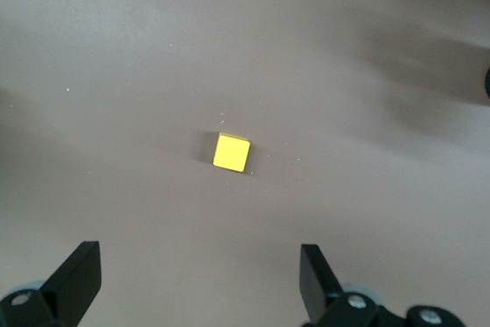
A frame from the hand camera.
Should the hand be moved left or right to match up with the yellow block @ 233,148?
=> Confirmed: right.
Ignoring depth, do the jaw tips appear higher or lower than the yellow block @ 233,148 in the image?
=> In the image, the jaw tips appear lower than the yellow block @ 233,148.
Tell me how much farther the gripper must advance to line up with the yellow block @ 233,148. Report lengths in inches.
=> About 14.8in.
